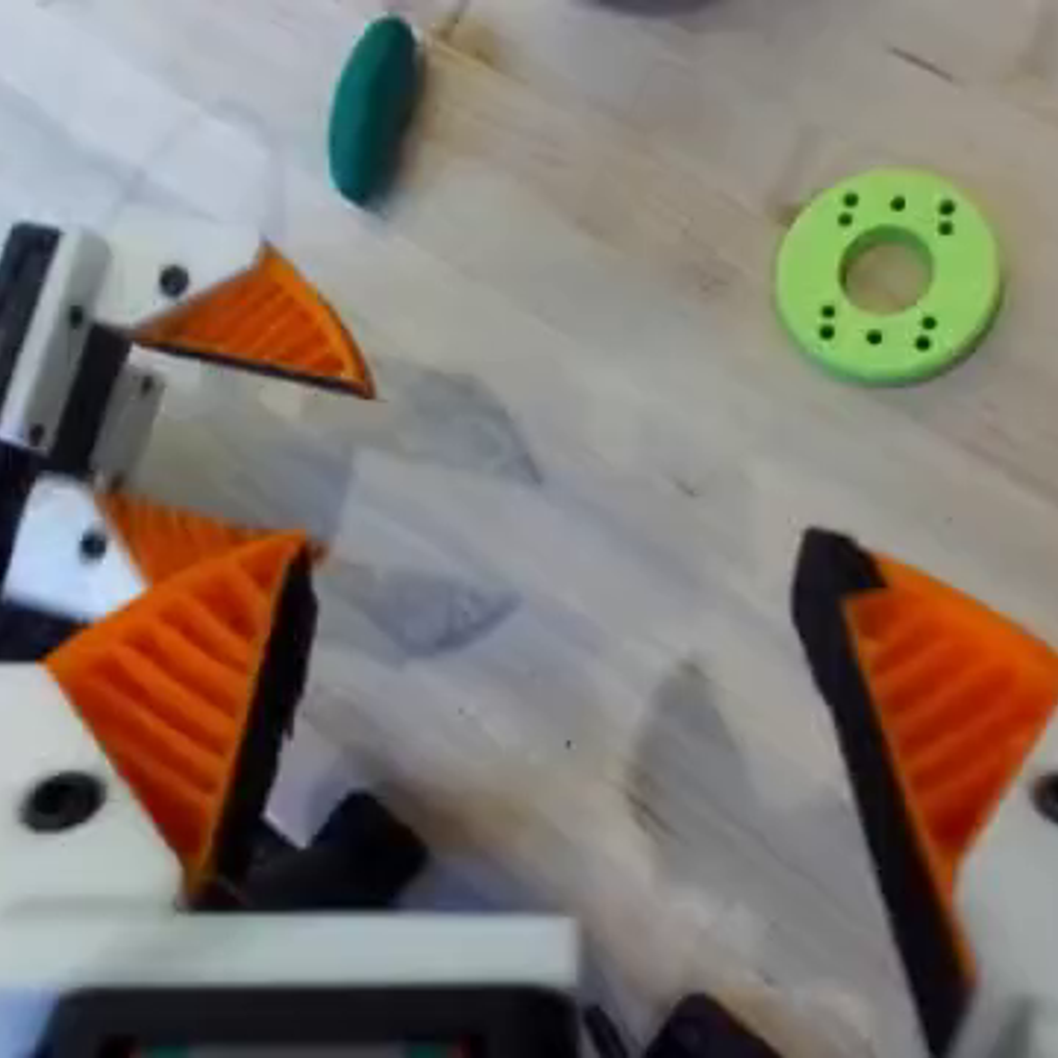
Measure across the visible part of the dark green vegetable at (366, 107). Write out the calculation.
Actual span: about 3.6 cm
Edges: (336, 98), (410, 120)
Apparent span = sqrt((410 - 336)^2 + (120 - 98)^2) = 77 px
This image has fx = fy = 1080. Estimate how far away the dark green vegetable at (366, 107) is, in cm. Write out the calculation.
Depth = focal length * actual span / apparent span = 1080 * 3.6 / 77 = 50.5 cm
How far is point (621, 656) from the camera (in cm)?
46.9
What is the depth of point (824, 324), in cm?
44.4
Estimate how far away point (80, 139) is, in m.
0.589
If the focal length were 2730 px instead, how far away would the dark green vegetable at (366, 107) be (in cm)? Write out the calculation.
Depth = focal length * actual span / apparent span = 2730 * 3.6 / 77 = 127.6 cm
